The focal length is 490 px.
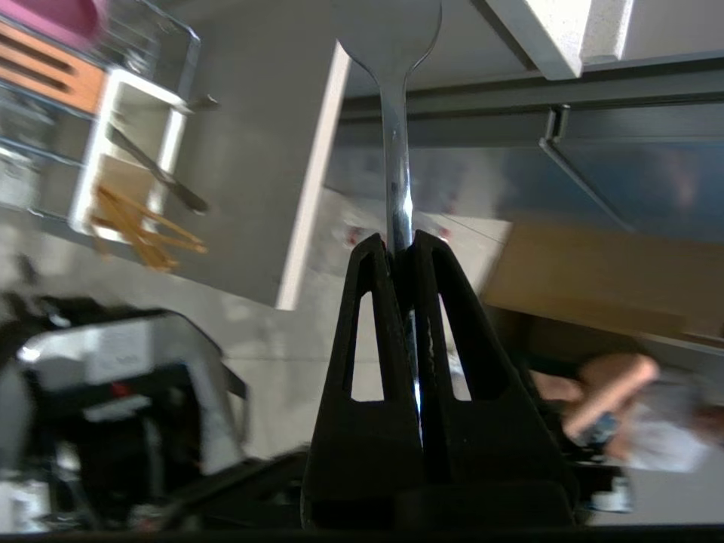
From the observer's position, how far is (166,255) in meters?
0.50

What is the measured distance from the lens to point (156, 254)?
50.1 centimetres

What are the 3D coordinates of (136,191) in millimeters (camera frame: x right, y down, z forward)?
(-248, -87, 533)

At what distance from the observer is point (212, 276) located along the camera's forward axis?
1.546ft

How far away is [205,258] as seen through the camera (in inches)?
18.95

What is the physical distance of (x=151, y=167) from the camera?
537 millimetres

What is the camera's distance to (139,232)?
0.50m

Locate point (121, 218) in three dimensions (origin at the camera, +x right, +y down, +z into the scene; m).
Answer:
(-0.253, -0.056, 0.511)

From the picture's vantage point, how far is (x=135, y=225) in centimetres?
50.7

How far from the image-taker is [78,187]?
0.50 m

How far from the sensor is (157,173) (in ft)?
1.77
